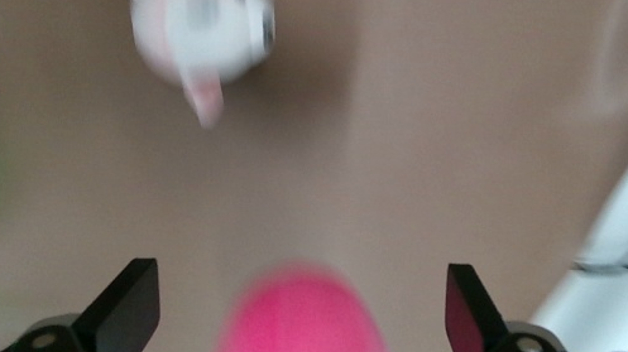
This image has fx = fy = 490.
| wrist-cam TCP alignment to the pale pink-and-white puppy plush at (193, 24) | left by 10.3 centimetres, up by 11.0 centimetres |
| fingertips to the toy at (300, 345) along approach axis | 12.0 centimetres |
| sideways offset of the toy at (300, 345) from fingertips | left by 1.0 centimetres |
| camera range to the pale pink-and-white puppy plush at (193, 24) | 39.6 centimetres |
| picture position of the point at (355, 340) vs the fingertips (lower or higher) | lower |
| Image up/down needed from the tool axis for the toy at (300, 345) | down |
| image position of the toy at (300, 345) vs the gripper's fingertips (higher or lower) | lower |
